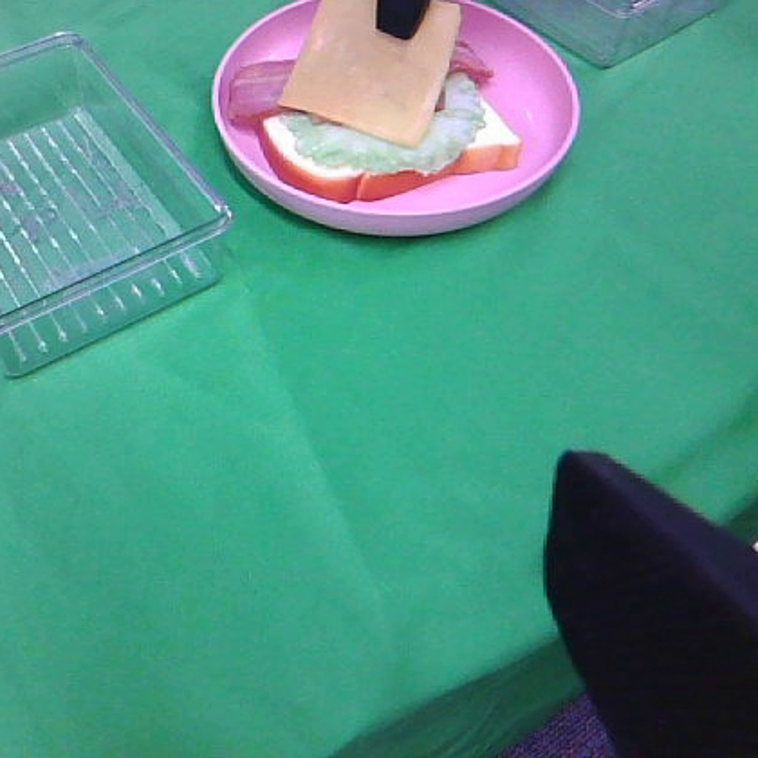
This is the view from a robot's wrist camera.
end effector tip to the reddish bacon strip @ (257,85) distance: 0.44 m
fingertip-to-cheese square @ (369,80) lateral offset: right: 0.07 m
the cheese square @ (369,80) along-axis offset from the fingertips: 0.42 m
